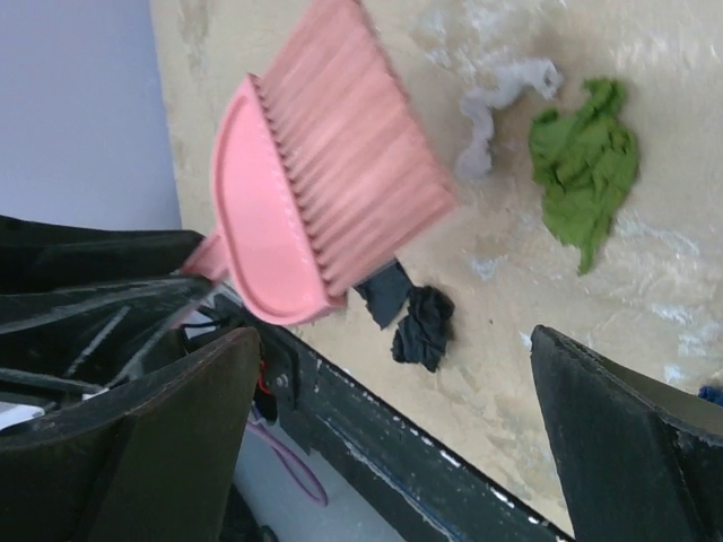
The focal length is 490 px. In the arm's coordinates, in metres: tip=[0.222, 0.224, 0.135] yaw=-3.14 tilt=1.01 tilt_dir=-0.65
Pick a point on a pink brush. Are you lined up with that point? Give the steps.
Pink brush: pixel (332, 180)
Spot straight below the gripper: (609, 289)
Gap right in the picture ≈ -0.054 m
Gap up in the picture ≈ 0.051 m
Picture right, in the arm's axes = (cos(yaw), sin(yaw)) = (cos(-3.14), sin(-3.14)) = (-1.000, -0.002)
Picture up, in the arm's axes = (-sin(yaw), cos(yaw)) = (0.002, -1.000)
Move = gap right × picture right + gap up × picture up = -0.054 × (-1.000, -0.002) + 0.051 × (0.002, -1.000) = (0.054, -0.051) m
Target = tip + move = (0.222, 0.224) + (0.054, -0.051) = (0.276, 0.173) m
Length of the move = √(0.054² + (-0.051)²) = 0.074 m
Lined up (within 0.02 m)? 0.074 ≥ 0.02, so no
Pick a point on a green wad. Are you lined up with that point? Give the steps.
Green wad: pixel (585, 157)
Spot straight below the gripper: (609, 289)
Gap right in the picture ≈ -0.006 m
Gap up in the picture ≈ 0.060 m
Picture right, in the arm's axes = (cos(yaw), sin(yaw)) = (cos(-3.14), sin(-3.14)) = (-1.000, -0.002)
Picture up, in the arm's axes = (-sin(yaw), cos(yaw)) = (0.002, -1.000)
Move = gap right × picture right + gap up × picture up = -0.006 × (-1.000, -0.002) + 0.060 × (0.002, -1.000) = (0.006, -0.060) m
Target = tip + move = (0.222, 0.224) + (0.006, -0.060) = (0.228, 0.164) m
Length of the move = √(0.006² + (-0.060)²) = 0.060 m
Lined up (within 0.02 m)? 0.060 ≥ 0.02, so no
